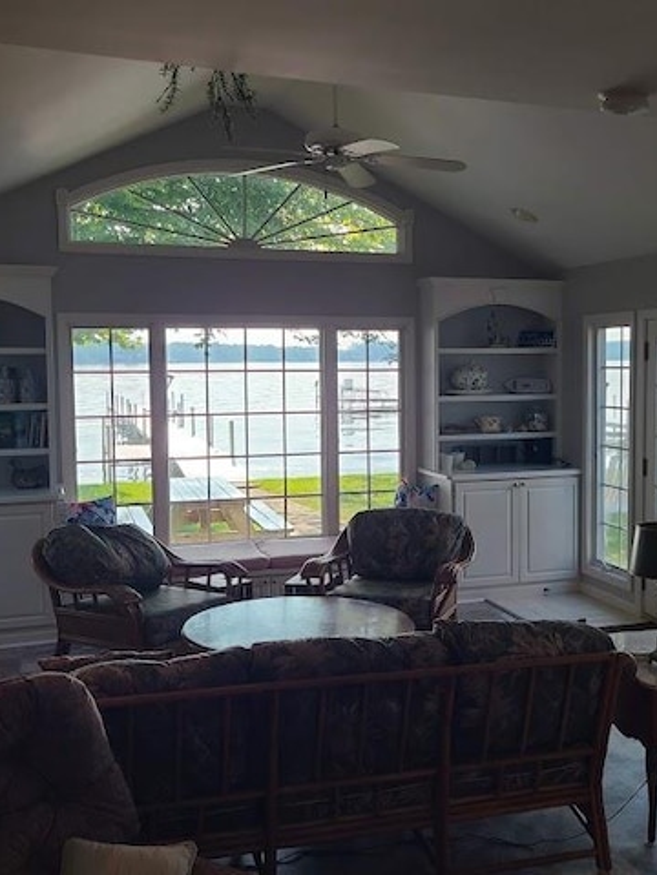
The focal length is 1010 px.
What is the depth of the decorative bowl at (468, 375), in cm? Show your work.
Edge pixels: (449, 377), (488, 377)
Physical size ≈ 29.2 cm
Size in the image = 488 - 449 = 39 px
Distance from the camera = focal length × physical size / size in the image = 1010 × 29.2 / 39 = 756.2 cm
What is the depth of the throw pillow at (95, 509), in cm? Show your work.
Edge pixels: (69, 511), (117, 511)
Physical size ≈ 29.3 cm
Size in the image = 117 - 69 = 48 px
Distance from the camera = focal length × physical size / size in the image = 1010 × 29.3 / 48 = 616.5 cm
